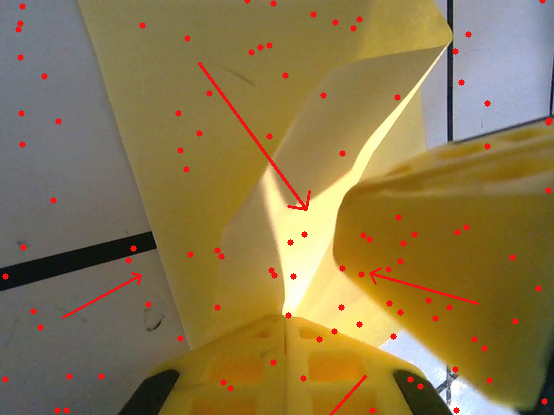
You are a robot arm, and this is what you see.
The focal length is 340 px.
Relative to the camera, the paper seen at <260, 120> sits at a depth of 8.3 centimeters.
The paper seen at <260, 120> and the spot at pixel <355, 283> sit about 4.4 centimeters from each other.
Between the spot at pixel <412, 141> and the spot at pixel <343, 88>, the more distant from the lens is the spot at pixel <412, 141>.
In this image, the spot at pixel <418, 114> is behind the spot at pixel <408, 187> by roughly 5.5 centimeters.
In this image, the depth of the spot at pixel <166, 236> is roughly 7.4 centimeters.
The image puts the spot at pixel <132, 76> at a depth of 6.6 centimeters.
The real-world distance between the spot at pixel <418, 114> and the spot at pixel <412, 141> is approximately 1.0 centimeters.
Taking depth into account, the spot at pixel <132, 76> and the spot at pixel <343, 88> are 5.7 centimeters apart.
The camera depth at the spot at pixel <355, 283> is 6.8 centimeters.
